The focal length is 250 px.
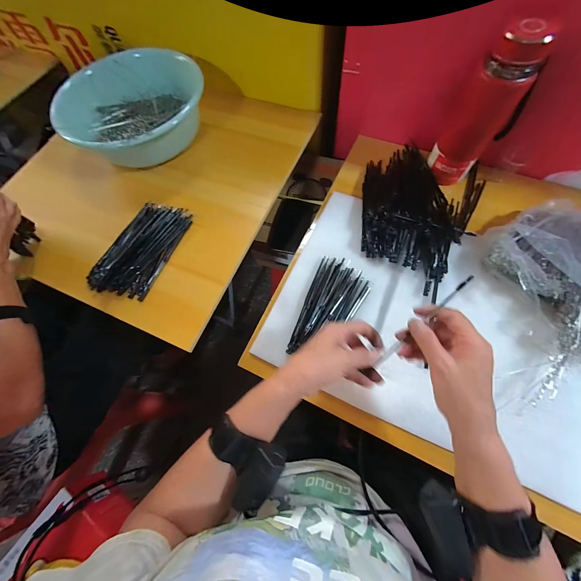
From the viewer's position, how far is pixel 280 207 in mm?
712

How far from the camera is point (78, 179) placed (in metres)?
0.882

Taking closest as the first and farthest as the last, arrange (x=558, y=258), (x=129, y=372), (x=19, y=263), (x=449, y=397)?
(x=449, y=397), (x=558, y=258), (x=19, y=263), (x=129, y=372)

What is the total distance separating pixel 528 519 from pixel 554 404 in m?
0.232

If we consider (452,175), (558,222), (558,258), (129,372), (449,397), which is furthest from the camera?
(129,372)

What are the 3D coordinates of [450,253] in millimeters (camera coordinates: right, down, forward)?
(319, -74, 499)

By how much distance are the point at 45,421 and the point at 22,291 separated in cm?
28.4

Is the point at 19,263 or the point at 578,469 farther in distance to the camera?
the point at 19,263

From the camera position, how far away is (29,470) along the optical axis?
50.0 cm

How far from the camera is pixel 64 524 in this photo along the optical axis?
0.458 m

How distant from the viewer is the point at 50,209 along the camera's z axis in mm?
820

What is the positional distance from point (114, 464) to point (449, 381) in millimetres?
1249

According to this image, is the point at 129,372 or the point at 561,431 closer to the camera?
the point at 561,431

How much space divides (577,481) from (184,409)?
115.6 cm

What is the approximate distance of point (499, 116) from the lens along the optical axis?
444 millimetres

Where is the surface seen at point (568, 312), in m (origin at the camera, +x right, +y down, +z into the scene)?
(0.443, 0.034, 0.400)

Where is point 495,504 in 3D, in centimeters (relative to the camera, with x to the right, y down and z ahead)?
(20.7, 21.6, 25.5)

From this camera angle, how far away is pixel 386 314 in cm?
45.9

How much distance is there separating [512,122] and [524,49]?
12.9 cm

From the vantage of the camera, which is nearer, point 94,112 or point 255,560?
point 255,560

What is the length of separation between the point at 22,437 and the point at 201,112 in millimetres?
791

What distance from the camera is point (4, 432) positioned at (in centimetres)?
37.2

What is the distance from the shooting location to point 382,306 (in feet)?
1.525
